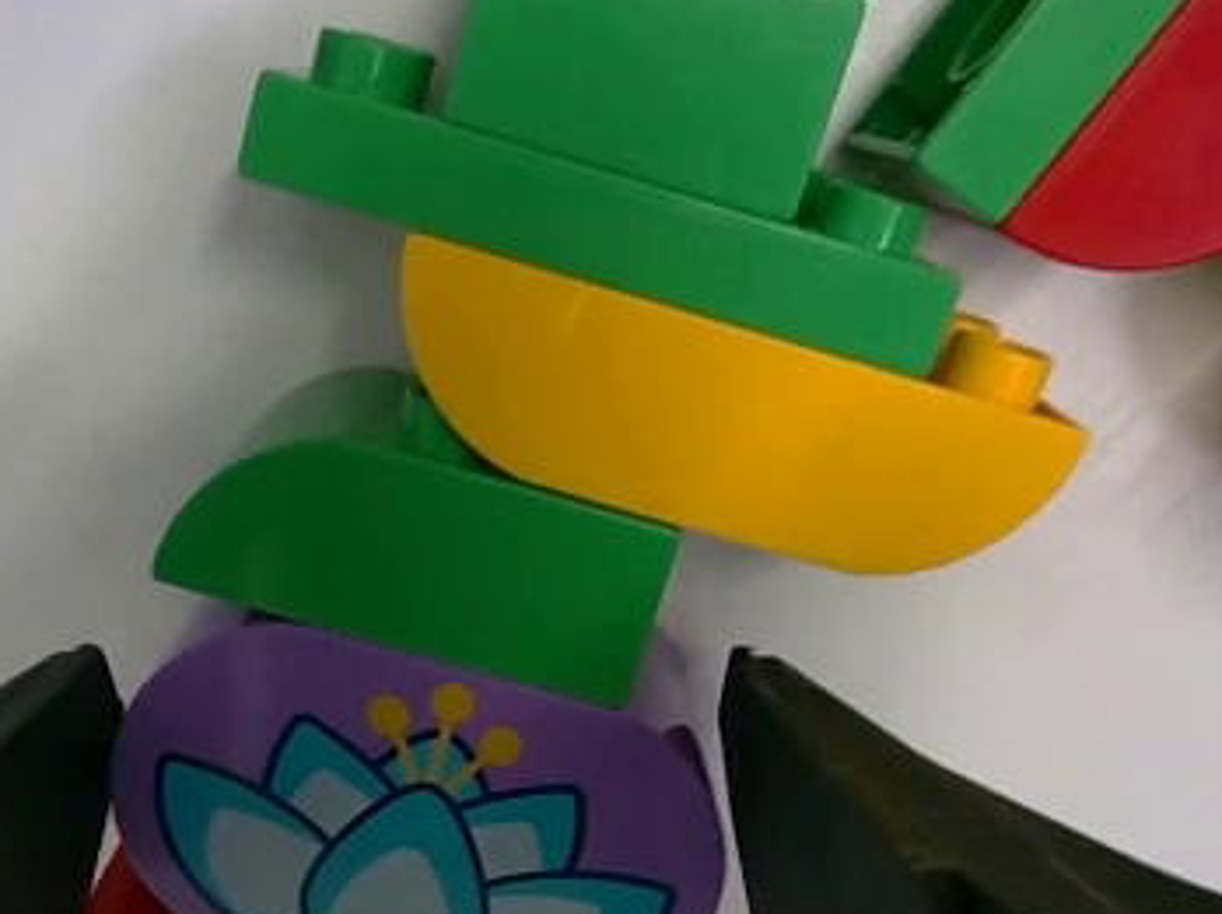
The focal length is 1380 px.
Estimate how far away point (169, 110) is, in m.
0.15
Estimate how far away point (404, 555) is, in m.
0.12
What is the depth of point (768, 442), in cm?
11.5
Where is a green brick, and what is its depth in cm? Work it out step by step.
Position in the image: (646, 57)
Opposite edges: (475, 5), (827, 110)
Apparent size = √((827 - 475)² + (110 - 5)²) = 367 px
Physical size ≈ 3.0 cm
Distance = focal length × physical size / apparent size = 1380 × 3.0 / 367 = 11.3 cm
